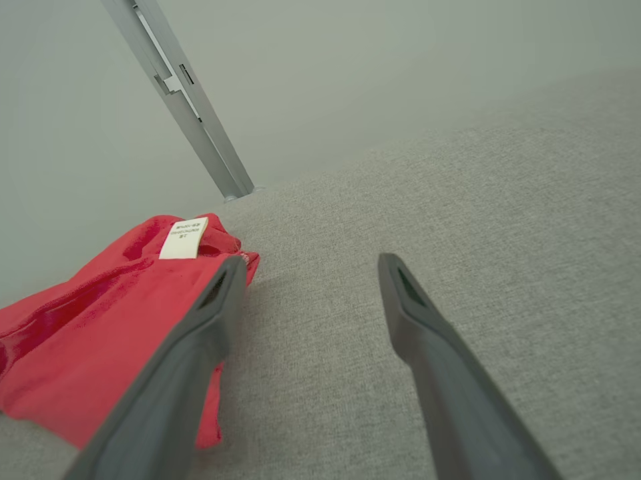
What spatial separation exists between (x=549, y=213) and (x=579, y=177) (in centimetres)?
4.3

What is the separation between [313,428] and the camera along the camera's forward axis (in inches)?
5.77

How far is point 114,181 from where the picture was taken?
670mm

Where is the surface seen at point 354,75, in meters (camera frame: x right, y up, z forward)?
(0.061, 0.300, 0.603)

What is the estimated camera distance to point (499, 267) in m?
0.181

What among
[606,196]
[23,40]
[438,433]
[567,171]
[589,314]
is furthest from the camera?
[23,40]

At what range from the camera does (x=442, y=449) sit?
2.51 inches

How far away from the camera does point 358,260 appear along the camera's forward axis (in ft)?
0.718

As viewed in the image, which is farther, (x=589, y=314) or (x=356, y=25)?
(x=356, y=25)

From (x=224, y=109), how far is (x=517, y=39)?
54.9 cm

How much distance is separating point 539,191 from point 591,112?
0.407 feet

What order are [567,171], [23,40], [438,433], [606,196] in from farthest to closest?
1. [23,40]
2. [567,171]
3. [606,196]
4. [438,433]

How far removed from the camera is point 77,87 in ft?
1.838

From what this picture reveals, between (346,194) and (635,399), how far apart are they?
0.219 metres

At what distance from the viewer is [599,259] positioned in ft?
0.547

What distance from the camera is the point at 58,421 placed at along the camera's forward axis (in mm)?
164

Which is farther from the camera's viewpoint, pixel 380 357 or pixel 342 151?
pixel 342 151

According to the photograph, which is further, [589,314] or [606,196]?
[606,196]

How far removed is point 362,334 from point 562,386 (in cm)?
8.5

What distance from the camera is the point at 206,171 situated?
0.684 meters

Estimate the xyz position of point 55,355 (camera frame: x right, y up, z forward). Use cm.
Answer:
(-16.7, -7.4, 19.4)

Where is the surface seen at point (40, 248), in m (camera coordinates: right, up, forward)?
(-0.677, -0.021, 0.741)

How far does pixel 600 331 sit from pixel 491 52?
25.00 inches
